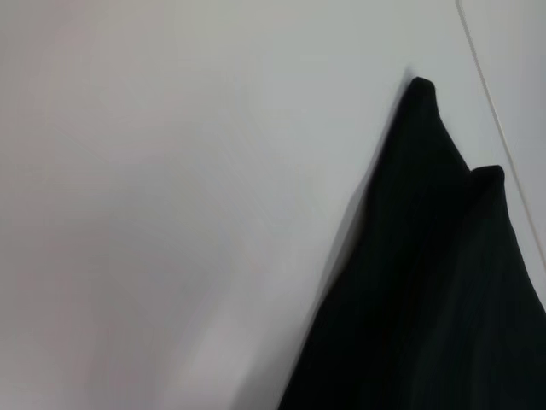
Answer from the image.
**Question:** Estimate, in the real 3D scene, the distance from the spot at pixel column 382, row 219 to the spot at pixel column 212, row 329. (in cm)
**Answer:** 11.0

**Question:** How much distance separates the camera from the spot at pixel column 120, row 158? (in cm)
**Answer:** 14.7

**Question:** Which is nearest the camera out of the spot at pixel column 543, row 44 and the spot at pixel column 212, row 329?
**Answer:** spot at pixel column 212, row 329

